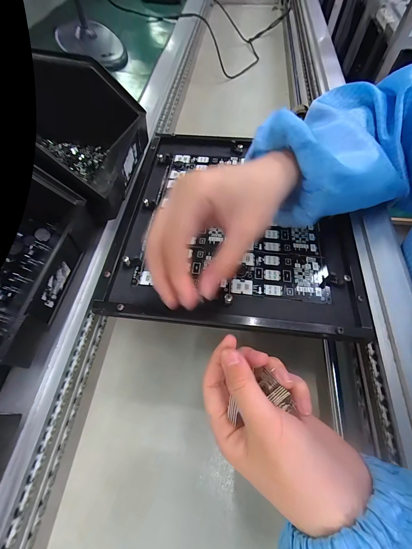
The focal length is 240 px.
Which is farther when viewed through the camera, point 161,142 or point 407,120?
point 161,142

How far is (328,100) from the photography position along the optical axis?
269 mm

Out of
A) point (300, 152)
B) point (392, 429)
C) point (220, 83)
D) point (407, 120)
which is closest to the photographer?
point (300, 152)

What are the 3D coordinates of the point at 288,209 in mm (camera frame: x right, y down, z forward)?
(75, -59, 219)

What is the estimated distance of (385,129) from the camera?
0.239m

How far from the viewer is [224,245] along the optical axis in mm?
163

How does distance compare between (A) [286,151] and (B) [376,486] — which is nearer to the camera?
(B) [376,486]

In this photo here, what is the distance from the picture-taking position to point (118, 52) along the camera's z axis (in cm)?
53.2

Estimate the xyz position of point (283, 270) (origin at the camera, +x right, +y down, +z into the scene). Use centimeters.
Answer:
(8.5, -0.4, 26.5)

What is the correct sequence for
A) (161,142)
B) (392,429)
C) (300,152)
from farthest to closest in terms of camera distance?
1. (161,142)
2. (392,429)
3. (300,152)

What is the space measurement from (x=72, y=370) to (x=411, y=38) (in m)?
1.008

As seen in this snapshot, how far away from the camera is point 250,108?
0.699 metres

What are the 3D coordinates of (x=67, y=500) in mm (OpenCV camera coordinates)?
(-138, 226, 241)

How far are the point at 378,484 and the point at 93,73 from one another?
415 millimetres

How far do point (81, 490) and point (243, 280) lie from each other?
27.0 cm

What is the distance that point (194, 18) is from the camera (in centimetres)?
63.4

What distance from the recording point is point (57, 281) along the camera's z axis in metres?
0.202

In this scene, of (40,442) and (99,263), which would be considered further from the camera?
(99,263)

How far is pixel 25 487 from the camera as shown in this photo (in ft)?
0.603

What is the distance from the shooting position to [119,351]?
0.311m

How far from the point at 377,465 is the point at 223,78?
2.883 ft

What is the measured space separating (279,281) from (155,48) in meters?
0.918

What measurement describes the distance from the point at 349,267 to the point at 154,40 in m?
0.912
